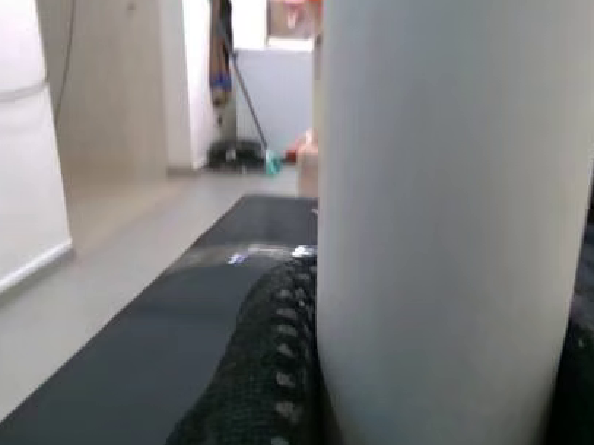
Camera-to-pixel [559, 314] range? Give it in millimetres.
Looking through the camera, pixel [559, 314] is about 64 millimeters away.
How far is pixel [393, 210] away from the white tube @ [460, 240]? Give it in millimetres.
A string stretched from pixel [393, 210] to the white tube @ [460, 240] would measure 8 millimeters.
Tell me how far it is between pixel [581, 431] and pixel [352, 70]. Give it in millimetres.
A straight line from pixel [581, 431] to pixel [352, 70] would be 49 millimeters long.
